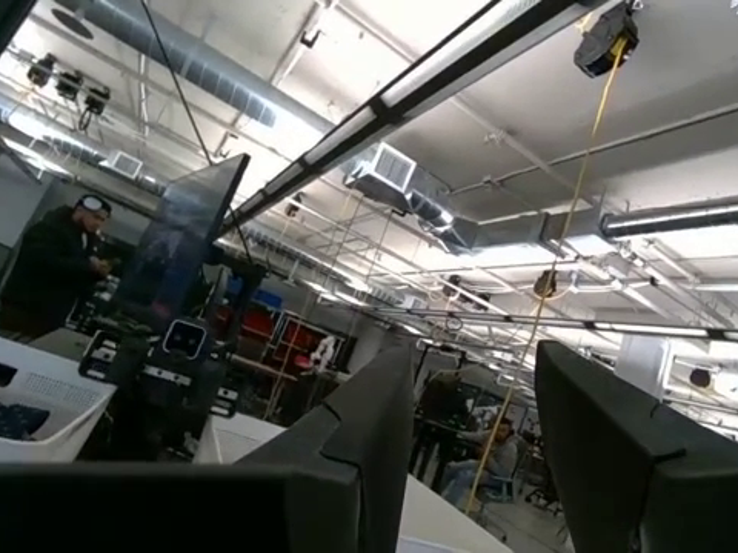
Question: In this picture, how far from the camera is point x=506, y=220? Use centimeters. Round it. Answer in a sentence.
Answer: From where the picture was taken, point x=506, y=220 is about 455 centimeters away.

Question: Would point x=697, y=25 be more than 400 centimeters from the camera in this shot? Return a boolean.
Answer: false

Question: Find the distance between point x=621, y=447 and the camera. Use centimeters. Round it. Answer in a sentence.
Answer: Point x=621, y=447 lies at roughly 6 centimeters from the camera.

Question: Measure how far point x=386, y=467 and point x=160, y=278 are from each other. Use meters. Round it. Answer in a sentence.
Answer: From point x=386, y=467 to point x=160, y=278 it is 1.27 meters.

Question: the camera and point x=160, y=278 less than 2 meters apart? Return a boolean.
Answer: true

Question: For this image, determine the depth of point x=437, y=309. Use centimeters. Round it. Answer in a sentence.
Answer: In this image, the depth of point x=437, y=309 is roughly 589 centimeters.

